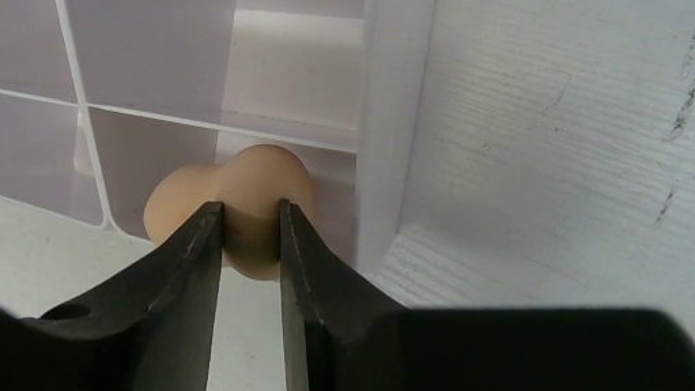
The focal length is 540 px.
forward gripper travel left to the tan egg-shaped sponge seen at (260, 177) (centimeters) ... 0.9
